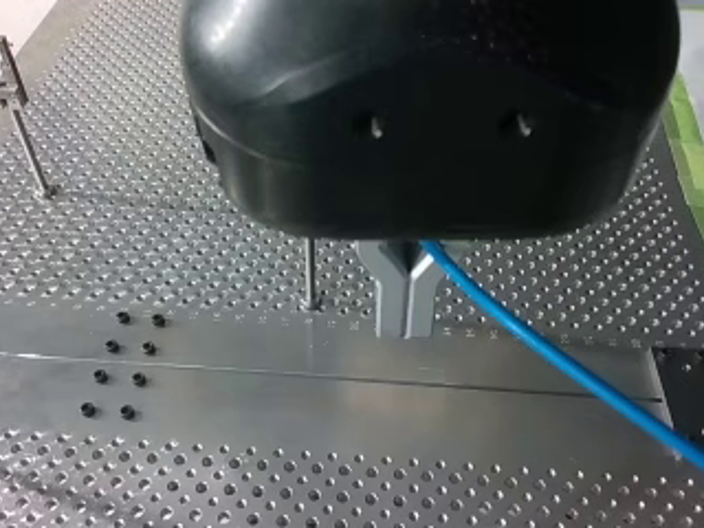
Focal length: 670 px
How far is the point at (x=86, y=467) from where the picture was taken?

That's 479 mm.

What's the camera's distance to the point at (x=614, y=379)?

Estimated at 543 mm.

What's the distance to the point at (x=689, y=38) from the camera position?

Close to 945 mm.

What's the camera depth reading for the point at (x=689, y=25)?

Its depth is about 971 mm.

